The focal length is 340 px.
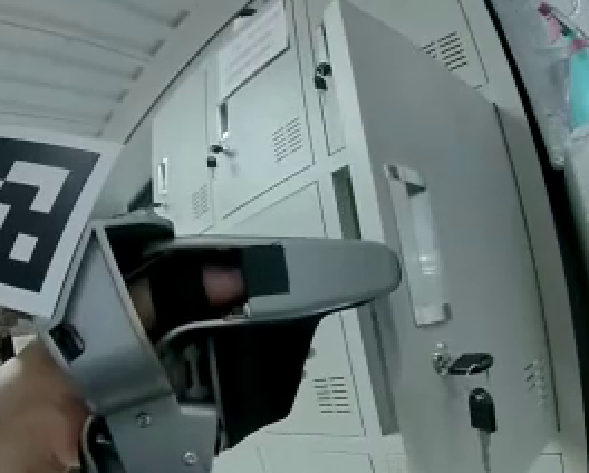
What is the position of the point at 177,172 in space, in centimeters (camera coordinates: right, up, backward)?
(-30.4, 16.8, -93.1)

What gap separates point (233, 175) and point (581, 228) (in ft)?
2.09

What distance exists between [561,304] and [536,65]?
35.9 cm

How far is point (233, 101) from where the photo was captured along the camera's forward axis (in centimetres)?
78.3

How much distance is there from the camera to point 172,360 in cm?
14.1

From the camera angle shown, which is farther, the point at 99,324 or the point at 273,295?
the point at 273,295

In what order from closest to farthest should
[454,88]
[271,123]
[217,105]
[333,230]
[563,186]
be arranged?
1. [454,88]
2. [563,186]
3. [333,230]
4. [271,123]
5. [217,105]

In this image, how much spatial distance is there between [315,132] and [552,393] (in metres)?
0.53

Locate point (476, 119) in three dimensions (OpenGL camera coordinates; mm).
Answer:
(182, 135, -330)

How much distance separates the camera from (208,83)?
875 mm

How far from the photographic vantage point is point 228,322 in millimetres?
131

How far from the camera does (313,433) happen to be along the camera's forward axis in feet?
1.74

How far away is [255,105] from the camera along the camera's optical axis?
0.72 m

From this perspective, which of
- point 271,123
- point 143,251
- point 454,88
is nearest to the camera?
point 143,251

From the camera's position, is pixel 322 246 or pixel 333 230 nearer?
pixel 322 246

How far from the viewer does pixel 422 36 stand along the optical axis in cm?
47.3

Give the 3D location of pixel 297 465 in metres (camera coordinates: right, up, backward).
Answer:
(-0.017, -0.423, -0.553)

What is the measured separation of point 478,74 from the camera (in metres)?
0.40

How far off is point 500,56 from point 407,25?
0.549 ft

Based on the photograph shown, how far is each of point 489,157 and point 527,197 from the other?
0.07 m

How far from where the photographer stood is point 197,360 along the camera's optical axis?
0.499ft

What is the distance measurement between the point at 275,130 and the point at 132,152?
2.23 metres
